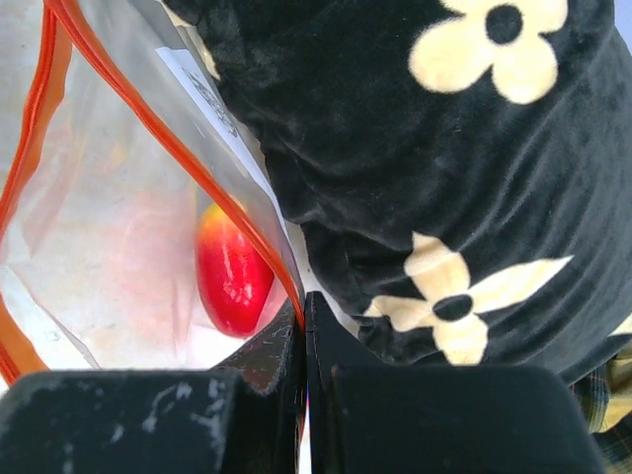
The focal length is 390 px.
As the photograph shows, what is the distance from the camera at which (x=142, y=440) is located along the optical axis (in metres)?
0.030

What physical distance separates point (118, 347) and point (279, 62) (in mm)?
272

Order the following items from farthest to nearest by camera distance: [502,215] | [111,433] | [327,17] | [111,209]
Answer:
[111,209] → [502,215] → [327,17] → [111,433]

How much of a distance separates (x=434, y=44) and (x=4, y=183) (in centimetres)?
32.9

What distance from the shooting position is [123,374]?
1.28 inches

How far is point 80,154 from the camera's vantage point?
0.319m

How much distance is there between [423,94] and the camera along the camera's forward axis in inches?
9.29

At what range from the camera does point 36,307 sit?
31.2 cm

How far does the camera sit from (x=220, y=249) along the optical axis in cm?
20.8

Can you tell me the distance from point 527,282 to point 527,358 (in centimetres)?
7.8

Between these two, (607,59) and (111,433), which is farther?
(607,59)

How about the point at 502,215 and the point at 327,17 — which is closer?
the point at 327,17

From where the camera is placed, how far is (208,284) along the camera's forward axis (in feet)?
0.693

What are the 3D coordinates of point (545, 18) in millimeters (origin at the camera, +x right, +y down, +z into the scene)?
(140, -135, 233)

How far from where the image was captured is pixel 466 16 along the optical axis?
22.0cm

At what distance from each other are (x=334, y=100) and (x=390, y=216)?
91mm

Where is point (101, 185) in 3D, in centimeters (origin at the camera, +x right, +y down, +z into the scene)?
(-18.2, -4.7, 32.7)

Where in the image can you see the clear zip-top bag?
[119,227]
